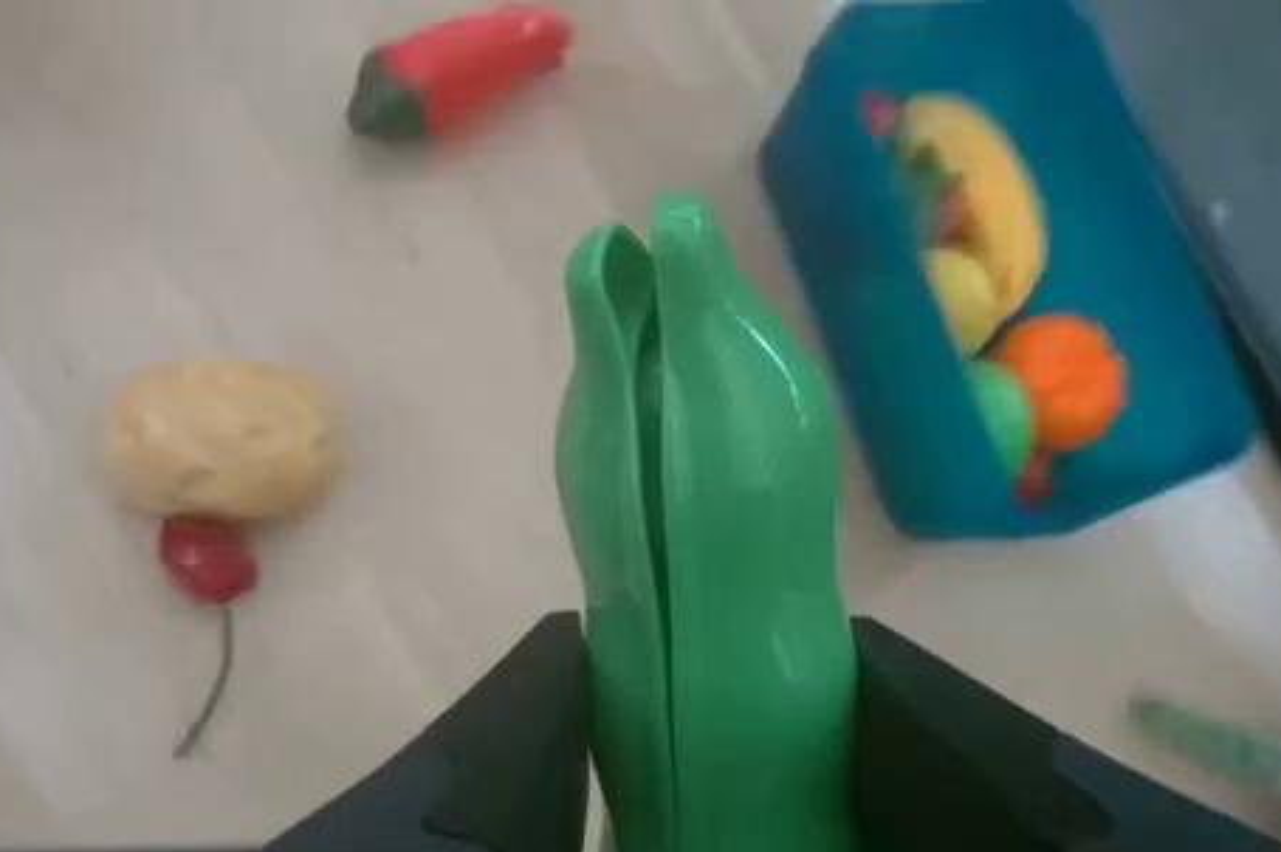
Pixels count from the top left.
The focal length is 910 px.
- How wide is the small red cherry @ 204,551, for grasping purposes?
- Roughly 0.9 in
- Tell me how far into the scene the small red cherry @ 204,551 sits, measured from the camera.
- Roughly 9.2 in
